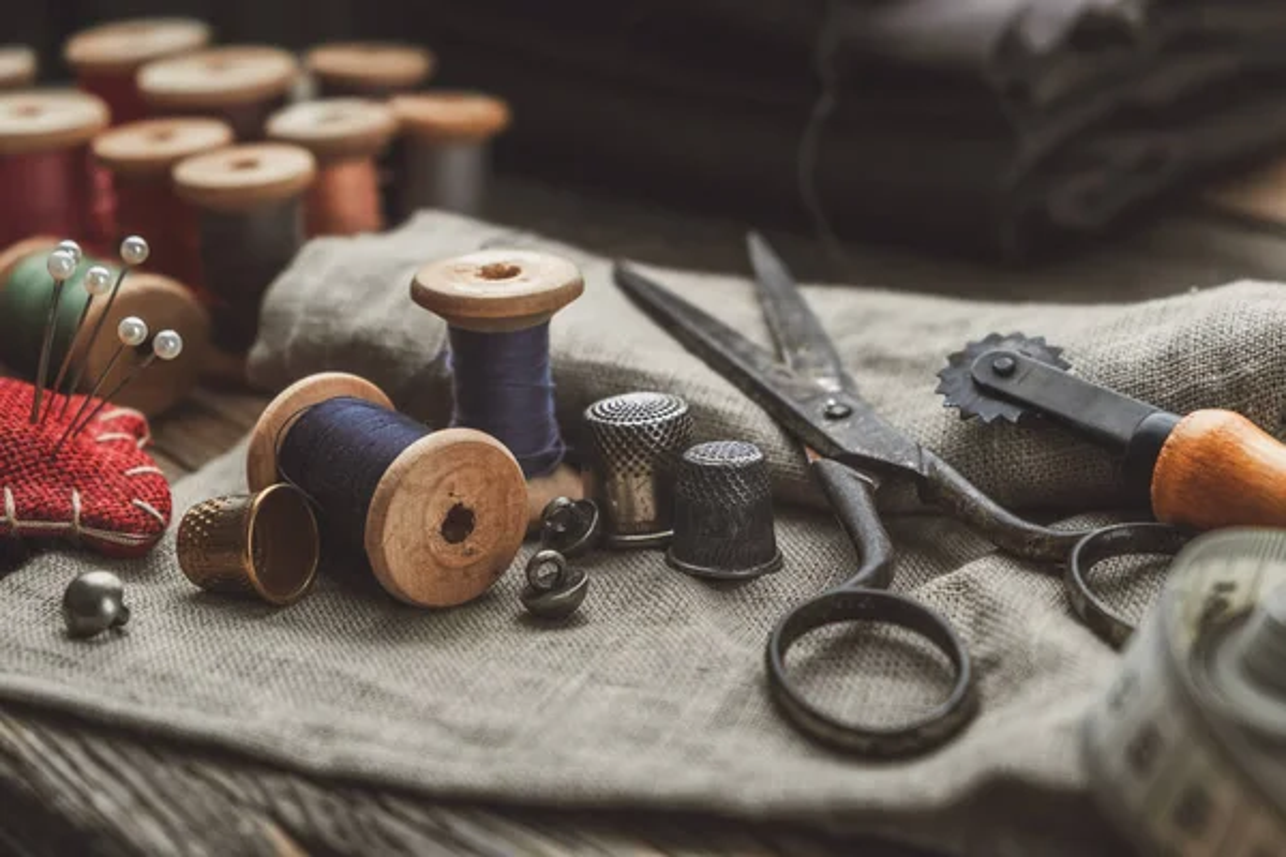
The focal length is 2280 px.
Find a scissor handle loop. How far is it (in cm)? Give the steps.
Position in the image: (856, 731)
Opposite edges: (770, 637), (976, 712)
Apparent span = sqrt((976 - 770)^2 + (712 - 637)^2) = 219 px
True span: about 3.3 cm
Distance from the camera = focal length * true span / apparent span = 2280 * 3.3 / 219 = 34.4 cm
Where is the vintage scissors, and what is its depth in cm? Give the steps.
Position in the image: (847, 491)
Opposite edges: (749, 238), (954, 731)
Apparent span = sqrt((954 - 749)^2 + (731 - 238)^2) = 534 px
True span: about 9.1 cm
Distance from the camera = focal length * true span / apparent span = 2280 * 9.1 / 534 = 38.9 cm
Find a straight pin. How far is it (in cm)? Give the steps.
Position in the image: (131, 260)
Opposite edges: (61, 416), (140, 238)
Apparent span = sqrt((140 - 61)^2 + (416 - 238)^2) = 195 px
True span: about 3.3 cm
Distance from the camera = focal length * true span / apparent span = 2280 * 3.3 / 195 = 38.6 cm
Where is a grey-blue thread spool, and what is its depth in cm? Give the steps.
Position in the image: (506, 354)
Opposite edges: (481, 251), (539, 521)
Apparent span = sqrt((539 - 481)^2 + (521 - 251)^2) = 276 px
True span: about 4.9 cm
Distance from the camera = focal length * true span / apparent span = 2280 * 4.9 / 276 = 40.5 cm
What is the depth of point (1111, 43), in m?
0.524
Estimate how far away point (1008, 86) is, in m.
0.515
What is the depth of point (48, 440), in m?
0.395
